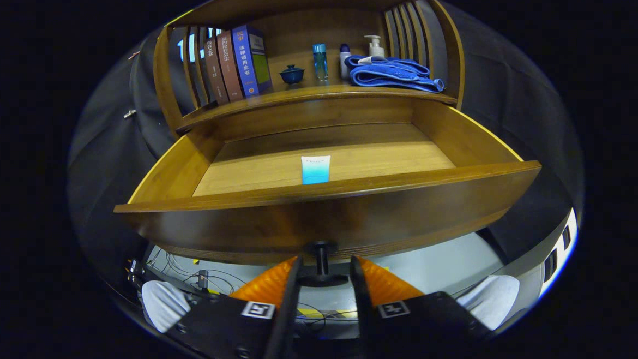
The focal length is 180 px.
Depth reading at the desk at (313, 97)?
(1) 16.4 in
(2) 9.3 in
(3) 5.2 in
(4) 3.0 in
2
In the actual world, the knob at (322, 261) is how far from the spot at pixel (331, 193)?
(1) 26.4 in
(2) 5.5 in
(3) 12.1 in
(4) 2.5 in
4
I need the actual distance from the desk at (313, 97) to the drawer at (329, 204), not the on-screen one.
(1) 3.4 in
(2) 12.4 in
(3) 5.2 in
(4) 8.0 in
4
Please compute the straight-line distance between the spot at pixel (247, 186) and the spot at pixel (253, 107).
(1) 5.7 in
(2) 9.1 in
1
Tell me: the knob at (322, 261) or the spot at pixel (344, 300), which is nearer the camera?
(1) the spot at pixel (344, 300)
(2) the knob at (322, 261)
2
From the spot at pixel (248, 65), how far is the spot at pixel (383, 240)?
(1) 19.0 in
(2) 36.1 in
1
